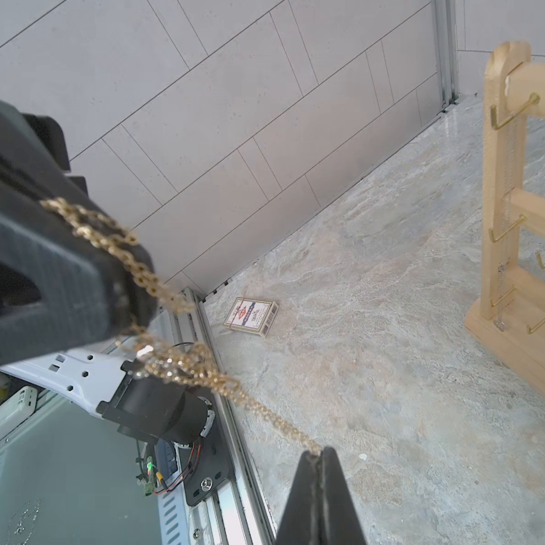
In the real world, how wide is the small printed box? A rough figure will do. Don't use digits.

six centimetres

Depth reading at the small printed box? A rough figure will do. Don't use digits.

fifty-five centimetres

